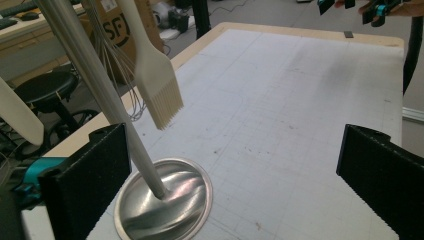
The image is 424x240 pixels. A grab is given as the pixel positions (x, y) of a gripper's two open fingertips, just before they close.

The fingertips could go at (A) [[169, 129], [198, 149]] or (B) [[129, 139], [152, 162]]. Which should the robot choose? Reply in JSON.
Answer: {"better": "B", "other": "misses"}

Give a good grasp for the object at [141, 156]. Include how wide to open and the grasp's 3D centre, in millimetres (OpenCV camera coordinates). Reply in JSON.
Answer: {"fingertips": [[121, 154], [156, 146]], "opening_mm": 41, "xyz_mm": [-83, 35, 247]}

